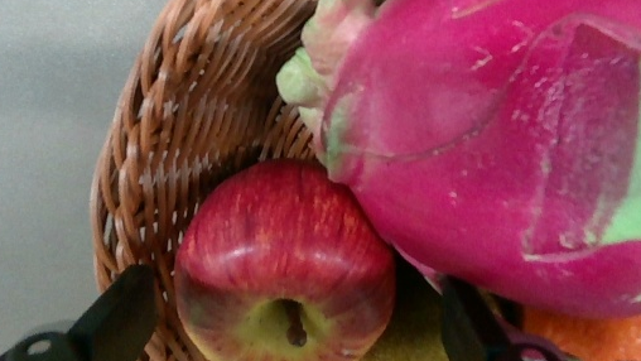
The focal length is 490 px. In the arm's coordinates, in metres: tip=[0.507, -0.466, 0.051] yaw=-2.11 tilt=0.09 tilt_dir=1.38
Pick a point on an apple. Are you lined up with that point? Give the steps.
Apple: pixel (284, 273)
Spot straight below the gripper: (298, 297)
Gap right in the image ~ -0.001 m
Gap up in the image ~ 0.019 m
Image right, in the arm's axes = (cos(yaw), sin(yaw)) = (cos(-2.11), sin(-2.11)) = (-0.513, -0.858)
Image up, in the arm's axes = (-sin(yaw), cos(yaw)) = (0.858, -0.513)
Move = gap right * image right + gap up * image up = -0.001 * (-0.513, -0.858) + 0.019 * (0.858, -0.513) = (0.017, -0.009) m
Target = tip + move = (0.507, -0.466) + (0.017, -0.009) = (0.524, -0.475) m
Length of the move = sqrt(0.017**2 + (-0.009)**2) = 0.019 m
Lined up (within 0.02 m)? 0.019 < 0.02, so yes
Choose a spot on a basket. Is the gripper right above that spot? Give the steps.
Basket: pixel (193, 95)
Spot straight below the gripper: (298, 297)
Gap right in the image ~ -0.035 m
Gap up in the image ~ 0.069 m
Image right, in the arm's axes = (cos(yaw), sin(yaw)) = (cos(-2.11), sin(-2.11)) = (-0.513, -0.858)
Image up, in the arm's axes = (-sin(yaw), cos(yaw)) = (0.858, -0.513)
Move = gap right * image right + gap up * image up = -0.035 * (-0.513, -0.858) + 0.069 * (0.858, -0.513) = (0.077, -0.005) m
Target = tip + move = (0.507, -0.466) + (0.077, -0.005) = (0.584, -0.471) m
Length of the move = sqrt(0.077**2 + (-0.005)**2) = 0.077 m
Lined up (within 0.02 m)? 0.077 >= 0.02, so no
